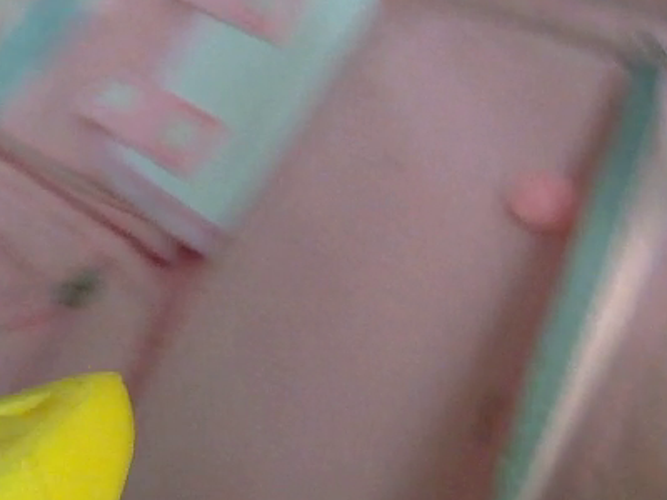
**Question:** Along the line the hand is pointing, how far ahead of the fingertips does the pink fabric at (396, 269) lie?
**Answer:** 8.3 cm more.

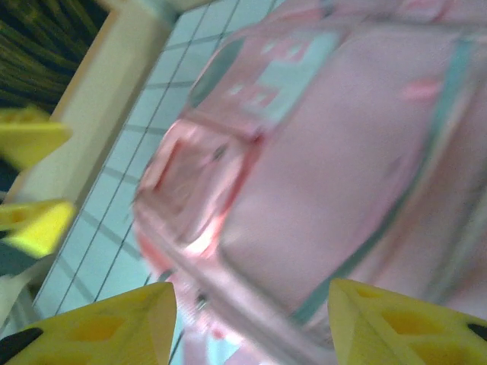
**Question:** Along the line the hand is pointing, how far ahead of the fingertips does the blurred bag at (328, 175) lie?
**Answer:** 11.6 cm more.

